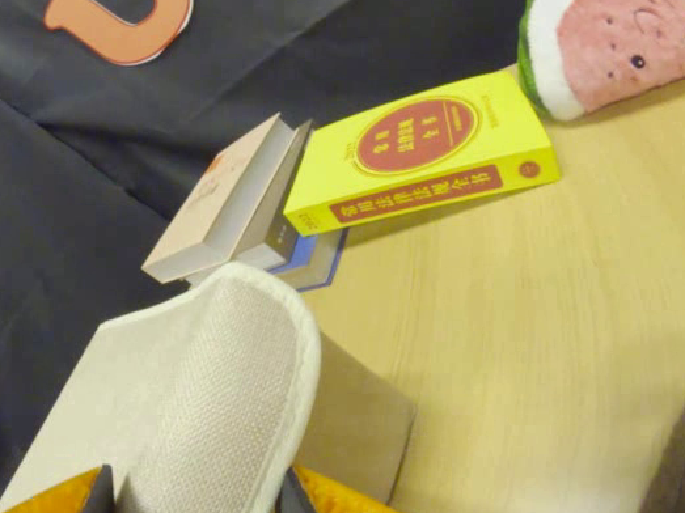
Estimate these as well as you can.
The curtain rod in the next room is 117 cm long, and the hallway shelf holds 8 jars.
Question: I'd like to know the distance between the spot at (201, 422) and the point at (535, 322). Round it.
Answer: Looks like 22 cm.

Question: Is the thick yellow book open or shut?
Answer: The thick yellow book is shut.

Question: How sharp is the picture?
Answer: Slightly soft and grainy.

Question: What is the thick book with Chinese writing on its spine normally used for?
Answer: It is normally used for reading or looking up information, in this case about laws and regulations.

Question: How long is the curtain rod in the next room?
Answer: The curtain rod in the next room is 117 cm long.

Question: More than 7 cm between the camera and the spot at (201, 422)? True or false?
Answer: True.

